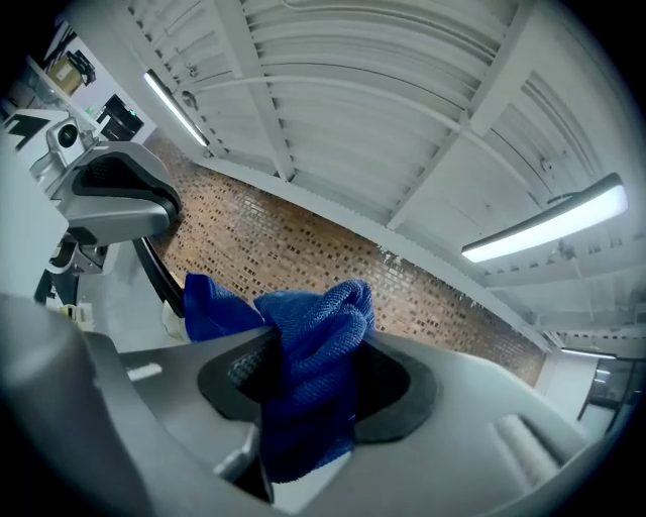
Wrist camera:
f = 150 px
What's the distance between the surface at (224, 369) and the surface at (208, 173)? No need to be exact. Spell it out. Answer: two hundred seventy-one centimetres
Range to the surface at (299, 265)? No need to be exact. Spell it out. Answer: one hundred forty-nine centimetres
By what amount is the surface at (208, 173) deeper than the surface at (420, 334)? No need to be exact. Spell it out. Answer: forty-eight centimetres
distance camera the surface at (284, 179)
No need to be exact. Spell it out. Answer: one hundred sixty-eight centimetres
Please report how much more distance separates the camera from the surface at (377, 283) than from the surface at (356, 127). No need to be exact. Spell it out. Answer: fifty-six centimetres
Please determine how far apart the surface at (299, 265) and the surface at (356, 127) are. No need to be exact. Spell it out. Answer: one hundred twenty-seven centimetres
